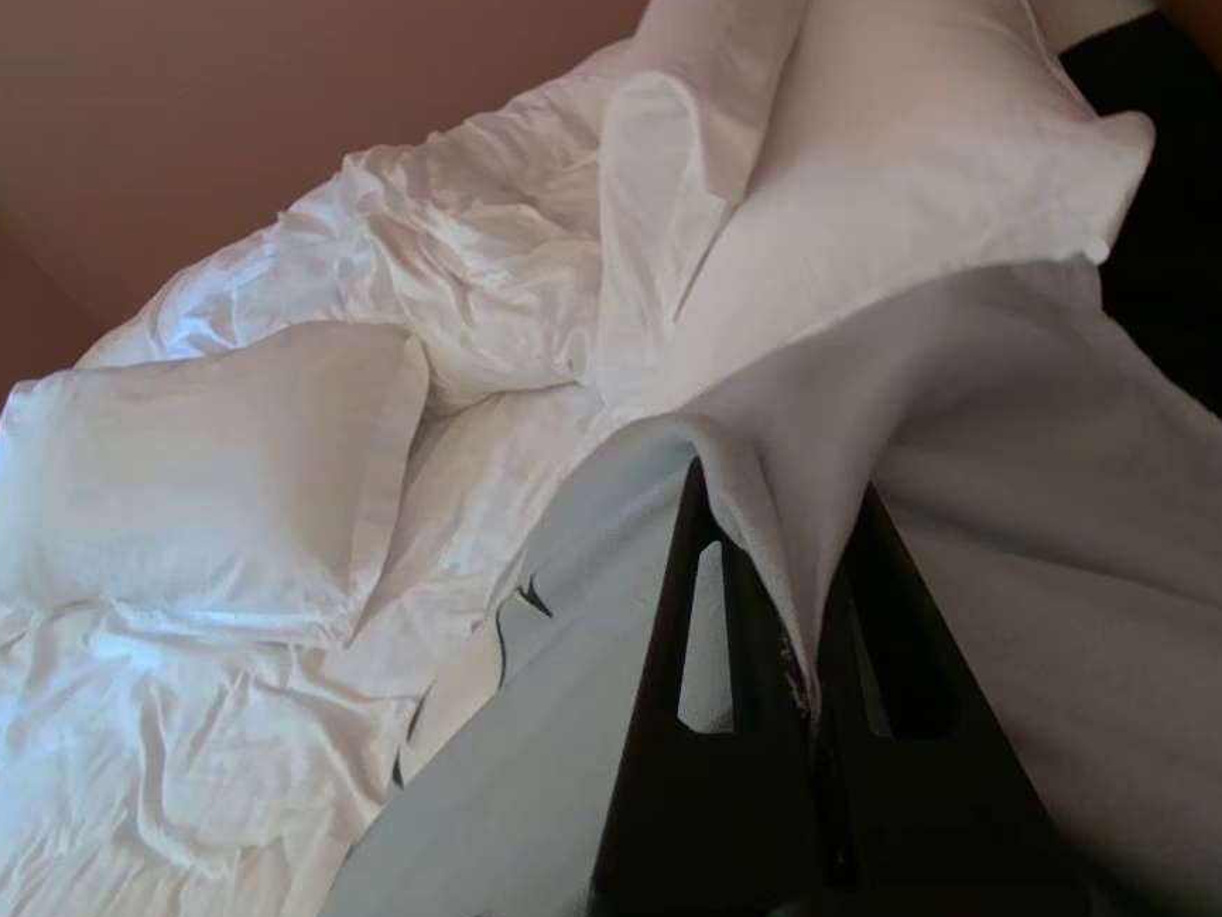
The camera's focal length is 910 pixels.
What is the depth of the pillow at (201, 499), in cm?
116.8
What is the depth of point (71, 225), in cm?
253.7
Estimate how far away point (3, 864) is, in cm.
95.2
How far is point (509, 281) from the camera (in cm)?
108.6
